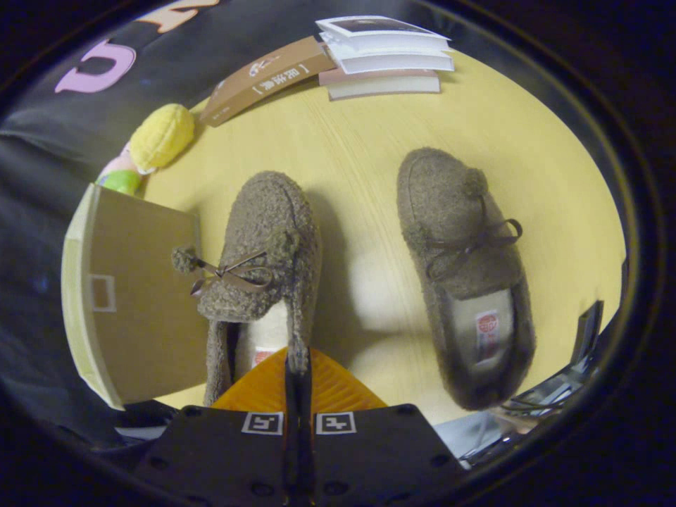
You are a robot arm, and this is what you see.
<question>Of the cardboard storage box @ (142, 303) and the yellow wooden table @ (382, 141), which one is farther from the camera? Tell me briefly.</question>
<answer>The yellow wooden table is further away.</answer>
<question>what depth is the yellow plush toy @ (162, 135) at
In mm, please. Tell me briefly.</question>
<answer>It's about 287 mm away.</answer>
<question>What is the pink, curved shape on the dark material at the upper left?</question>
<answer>It is a letter shape that looks like a U.</answer>
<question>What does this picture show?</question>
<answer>It shows a wide-angle view from a gripper over a wooden surface holding a pair of fuzzy brown slip-on shoes, some books, a box and soft toys.</answer>
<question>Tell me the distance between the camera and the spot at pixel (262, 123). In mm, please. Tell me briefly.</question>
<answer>315 mm, roughly.</answer>
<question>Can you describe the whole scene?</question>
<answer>A pair of fuzzy brown shoes with bows sits on a light wooden surface, with a gripper reaching over the left shoe. A tan box stands to the left, and books and a yellow plush object lie toward the back. Dark material and colorful letter shapes are visible beyond the surface.</answer>
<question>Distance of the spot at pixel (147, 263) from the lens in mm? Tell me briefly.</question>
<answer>The depth is 198 mm.</answer>
